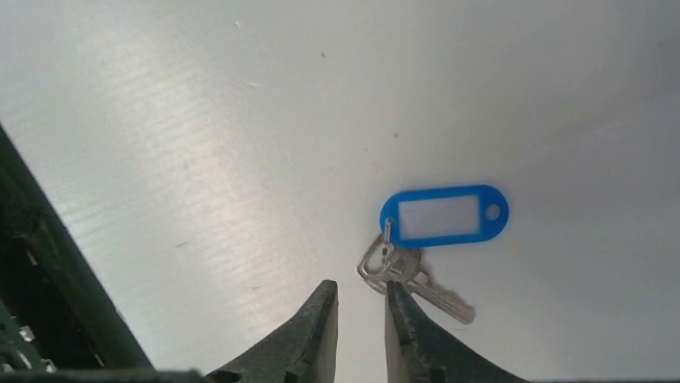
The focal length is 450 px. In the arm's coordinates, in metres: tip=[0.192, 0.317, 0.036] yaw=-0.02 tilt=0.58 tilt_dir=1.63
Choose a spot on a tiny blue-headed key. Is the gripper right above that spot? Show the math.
Tiny blue-headed key: at (445, 215)
Where the gripper would land: (364, 257)
Gap right in the image ≈ 0.032 m
Gap up in the image ≈ 0.018 m
Image right, in the arm's axes = (cos(yaw), sin(yaw)) = (cos(-0.02), sin(-0.02)) = (1.000, -0.020)
Image up, in the arm's axes = (-sin(yaw), cos(yaw)) = (0.020, 1.000)
Move = gap right · image right + gap up · image up = 0.032 · (1.000, -0.020) + 0.018 · (0.020, 1.000) = (0.032, 0.017) m
New position = tip + move = (0.192, 0.317) + (0.032, 0.017) = (0.224, 0.334) m
Distance to move = √(0.032² + 0.017²) = 0.036 m
Lined up (within 0.02 m)? 0.036 ≥ 0.02, so no
